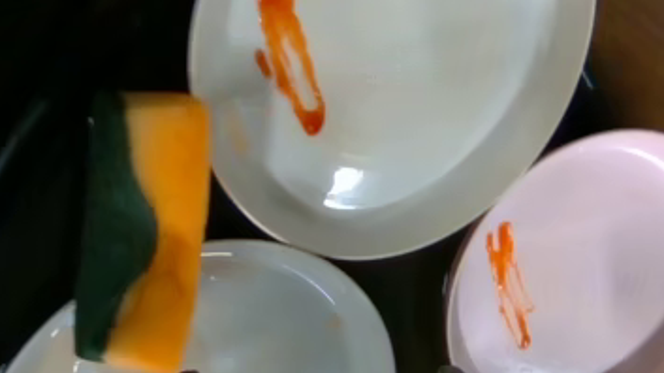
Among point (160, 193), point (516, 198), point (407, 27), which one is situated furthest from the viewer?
point (516, 198)

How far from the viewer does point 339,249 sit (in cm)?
28.3

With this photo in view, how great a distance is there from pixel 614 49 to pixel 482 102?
0.117 m

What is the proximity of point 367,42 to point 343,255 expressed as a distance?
0.315 feet

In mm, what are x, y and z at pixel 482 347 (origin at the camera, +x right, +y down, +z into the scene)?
(87, 93, 354)

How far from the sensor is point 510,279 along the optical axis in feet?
1.145

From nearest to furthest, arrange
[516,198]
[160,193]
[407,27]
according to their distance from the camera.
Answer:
[160,193] → [407,27] → [516,198]

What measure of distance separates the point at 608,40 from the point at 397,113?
15.3 centimetres

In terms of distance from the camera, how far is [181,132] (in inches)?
8.13

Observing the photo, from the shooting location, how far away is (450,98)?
0.290 m

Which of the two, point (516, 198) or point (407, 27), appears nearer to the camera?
point (407, 27)

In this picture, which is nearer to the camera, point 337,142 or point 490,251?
point 337,142

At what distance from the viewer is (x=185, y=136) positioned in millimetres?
207

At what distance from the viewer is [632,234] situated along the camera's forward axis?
37.8 centimetres

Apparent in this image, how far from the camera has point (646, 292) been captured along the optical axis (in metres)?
0.392

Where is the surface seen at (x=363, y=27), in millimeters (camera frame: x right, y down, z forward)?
(14, -68, 263)

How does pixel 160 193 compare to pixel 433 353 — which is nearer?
pixel 160 193

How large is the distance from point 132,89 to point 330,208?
0.336 ft

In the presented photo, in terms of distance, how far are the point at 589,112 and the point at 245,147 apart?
0.669 ft

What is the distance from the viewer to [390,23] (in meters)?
0.266

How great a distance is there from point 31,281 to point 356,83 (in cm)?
15.6

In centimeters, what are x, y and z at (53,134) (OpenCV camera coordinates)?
(-10.3, -1.9, 22.5)

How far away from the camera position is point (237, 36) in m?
0.241
